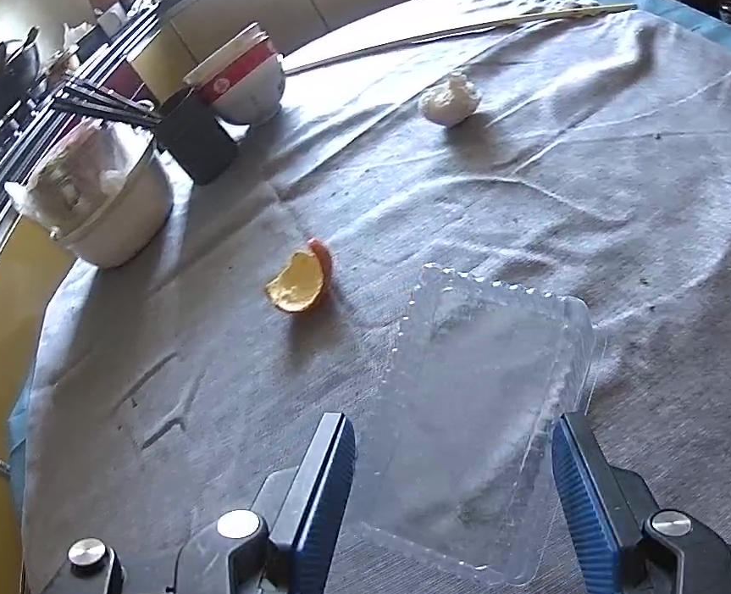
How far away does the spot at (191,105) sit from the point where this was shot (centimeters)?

Depth: 55.9 cm.

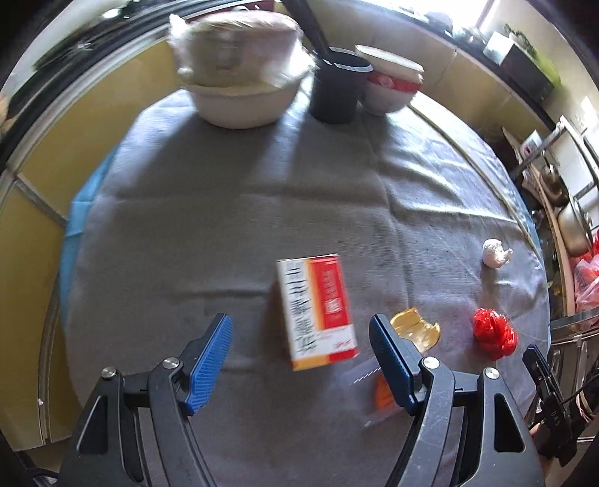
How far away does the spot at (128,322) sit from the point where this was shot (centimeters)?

Depth: 17.3 cm.

